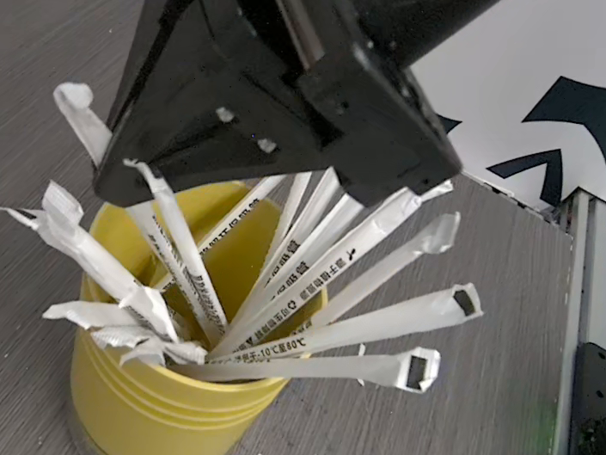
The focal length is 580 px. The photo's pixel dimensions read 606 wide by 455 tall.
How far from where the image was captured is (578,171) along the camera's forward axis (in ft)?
2.38

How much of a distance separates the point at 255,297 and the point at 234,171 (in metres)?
0.11

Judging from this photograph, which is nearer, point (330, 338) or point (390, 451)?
point (330, 338)

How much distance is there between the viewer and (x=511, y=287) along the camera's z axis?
59.7 cm

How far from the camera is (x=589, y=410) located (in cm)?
52.0

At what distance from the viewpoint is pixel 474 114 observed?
72.2cm

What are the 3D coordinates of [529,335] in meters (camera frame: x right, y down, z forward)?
(0.187, 0.089, 0.564)

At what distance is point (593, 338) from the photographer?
1.930 feet

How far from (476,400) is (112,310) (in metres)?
0.35

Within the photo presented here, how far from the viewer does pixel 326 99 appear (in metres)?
0.14

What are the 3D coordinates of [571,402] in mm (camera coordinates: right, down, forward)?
(207, 135, 532)

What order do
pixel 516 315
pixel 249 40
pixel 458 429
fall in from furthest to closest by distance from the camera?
pixel 516 315
pixel 458 429
pixel 249 40

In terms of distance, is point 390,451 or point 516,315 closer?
point 390,451

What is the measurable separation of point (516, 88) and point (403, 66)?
572 mm

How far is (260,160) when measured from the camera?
17.9cm

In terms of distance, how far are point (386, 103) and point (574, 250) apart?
0.58m

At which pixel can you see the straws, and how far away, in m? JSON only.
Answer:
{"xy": [307, 273], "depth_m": 0.266}

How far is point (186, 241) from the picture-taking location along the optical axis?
22.2cm
